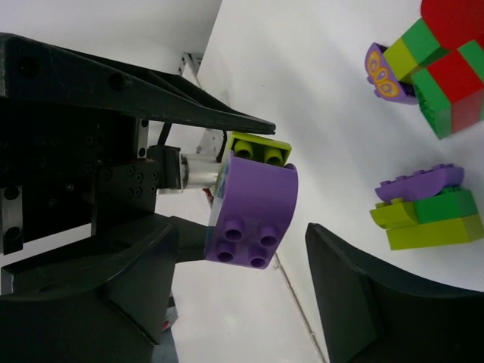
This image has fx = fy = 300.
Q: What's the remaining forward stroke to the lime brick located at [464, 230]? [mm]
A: 33
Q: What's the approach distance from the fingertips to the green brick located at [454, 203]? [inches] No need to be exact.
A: 2
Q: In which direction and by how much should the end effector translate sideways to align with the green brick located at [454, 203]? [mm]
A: right by 158
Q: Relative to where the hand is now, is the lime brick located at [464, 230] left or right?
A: right
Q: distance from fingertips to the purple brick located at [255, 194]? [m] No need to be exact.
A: 0.03
